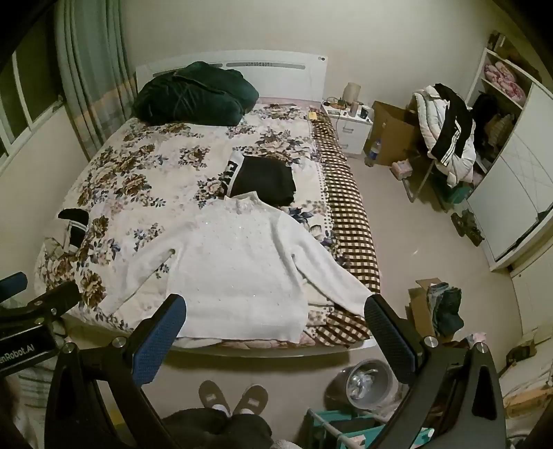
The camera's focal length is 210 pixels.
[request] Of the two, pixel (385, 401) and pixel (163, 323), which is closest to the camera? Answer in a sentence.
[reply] Of pixel (385, 401) and pixel (163, 323), the one in front from the camera's view is pixel (163, 323).
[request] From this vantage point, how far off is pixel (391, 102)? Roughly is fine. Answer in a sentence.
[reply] The image puts pixel (391, 102) at a depth of 167 centimeters.
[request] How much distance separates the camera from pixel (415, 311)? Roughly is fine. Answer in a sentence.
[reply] In this image, the depth of pixel (415, 311) is roughly 107 centimeters.
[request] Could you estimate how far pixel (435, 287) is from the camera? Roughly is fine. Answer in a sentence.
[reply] The camera depth at pixel (435, 287) is 98 centimeters.
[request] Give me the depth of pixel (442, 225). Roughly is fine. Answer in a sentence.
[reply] In this image, the depth of pixel (442, 225) is roughly 162 centimeters.
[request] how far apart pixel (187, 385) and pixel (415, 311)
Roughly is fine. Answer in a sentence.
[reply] The distance separating pixel (187, 385) and pixel (415, 311) is roughly 137 centimeters.
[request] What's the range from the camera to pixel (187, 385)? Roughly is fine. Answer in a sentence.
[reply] Pixel (187, 385) is at a depth of 80 centimeters.
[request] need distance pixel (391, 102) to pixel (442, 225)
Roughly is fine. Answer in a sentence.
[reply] As the crow flies, pixel (391, 102) to pixel (442, 225) is 136 centimeters.
